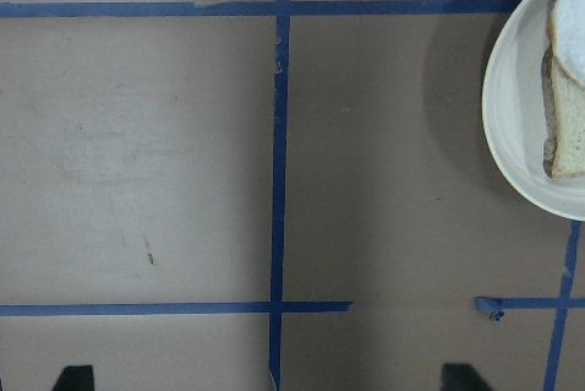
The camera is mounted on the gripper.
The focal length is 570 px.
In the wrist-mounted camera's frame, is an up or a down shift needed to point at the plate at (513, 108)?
up
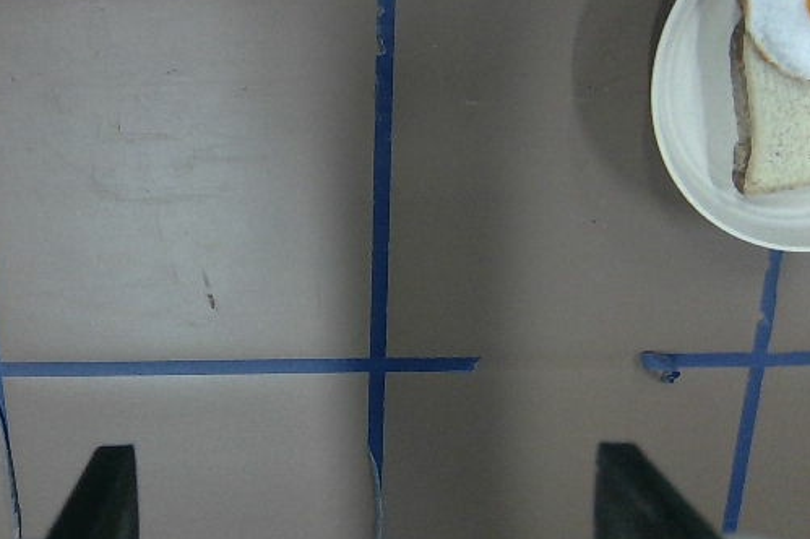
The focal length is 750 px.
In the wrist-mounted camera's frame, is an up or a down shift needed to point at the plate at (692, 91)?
up
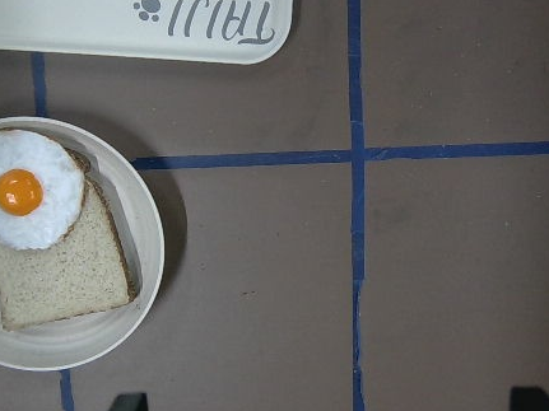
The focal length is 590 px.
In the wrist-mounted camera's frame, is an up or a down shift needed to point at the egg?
up
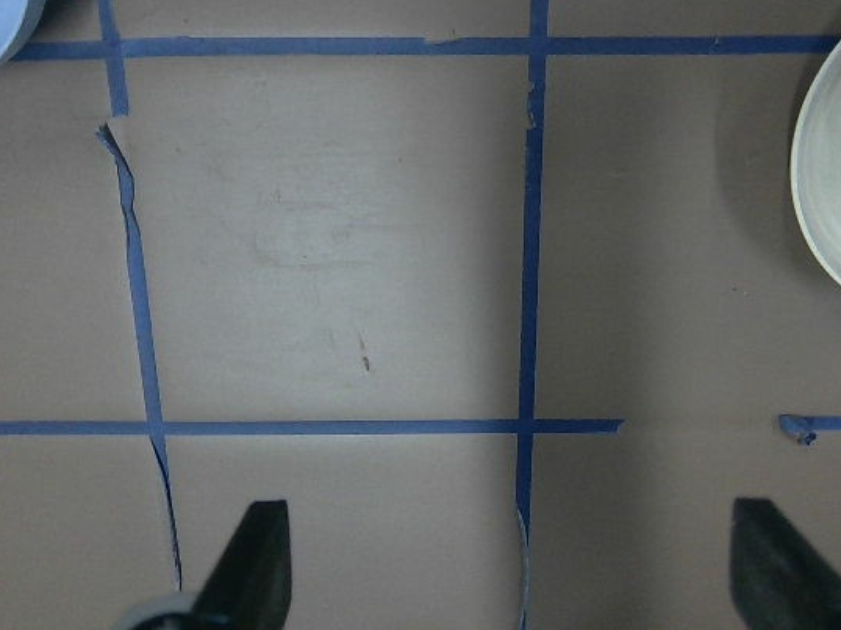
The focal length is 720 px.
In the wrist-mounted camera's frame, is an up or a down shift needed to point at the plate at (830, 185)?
up
